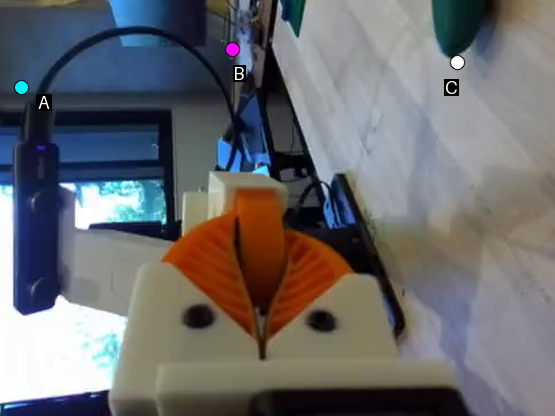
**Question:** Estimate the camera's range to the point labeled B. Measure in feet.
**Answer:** ~5.7 feet

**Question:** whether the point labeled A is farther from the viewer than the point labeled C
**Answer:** yes

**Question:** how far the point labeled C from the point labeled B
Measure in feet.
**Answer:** ~5.1 feet

